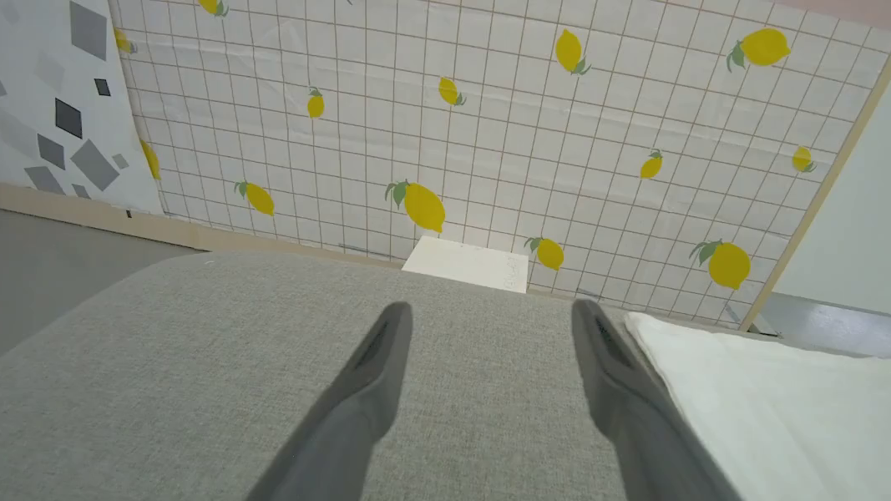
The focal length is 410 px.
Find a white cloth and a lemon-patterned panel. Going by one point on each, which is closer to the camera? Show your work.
White cloth: pixel (820, 442), depth ≈ 20.8 cm
Lemon-patterned panel: pixel (484, 125), depth ≈ 72.2 cm
Comparison: 20.8 < 72.2
Closer to the camera: white cloth
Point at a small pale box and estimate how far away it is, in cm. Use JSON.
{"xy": [468, 262], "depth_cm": 79.1}
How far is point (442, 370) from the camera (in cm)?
22.6
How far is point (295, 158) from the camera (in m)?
0.80
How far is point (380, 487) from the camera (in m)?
0.16
